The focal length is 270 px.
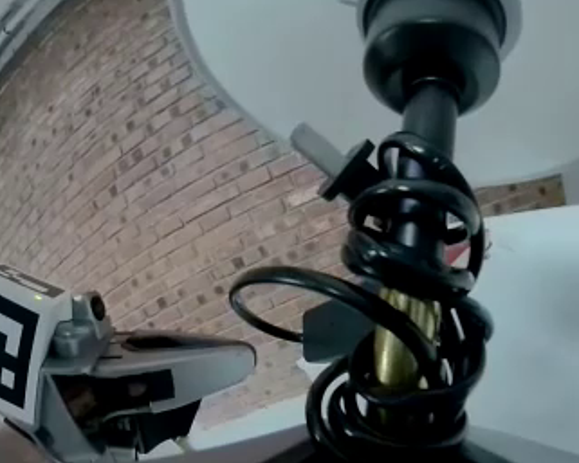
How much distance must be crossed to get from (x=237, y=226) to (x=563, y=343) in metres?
0.98

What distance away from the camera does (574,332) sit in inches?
8.21

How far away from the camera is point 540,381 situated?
188 millimetres

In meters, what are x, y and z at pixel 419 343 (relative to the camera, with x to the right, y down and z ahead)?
(0.035, 0.031, 0.066)

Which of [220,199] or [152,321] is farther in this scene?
[152,321]

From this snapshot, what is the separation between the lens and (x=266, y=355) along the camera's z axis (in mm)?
1064

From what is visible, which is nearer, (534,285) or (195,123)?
(534,285)

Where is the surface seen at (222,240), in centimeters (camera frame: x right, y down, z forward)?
(-23.9, 2.9, 103.5)

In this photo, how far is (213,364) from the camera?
173 millimetres

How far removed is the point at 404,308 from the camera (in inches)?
2.82

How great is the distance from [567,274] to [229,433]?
1347 mm

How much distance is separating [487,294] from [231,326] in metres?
0.93

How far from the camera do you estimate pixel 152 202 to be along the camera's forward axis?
107.0 cm

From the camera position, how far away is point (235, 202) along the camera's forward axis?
1.01 meters

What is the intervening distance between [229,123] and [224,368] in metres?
0.94

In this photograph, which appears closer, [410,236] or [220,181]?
[410,236]

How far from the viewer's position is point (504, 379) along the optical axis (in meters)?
0.22
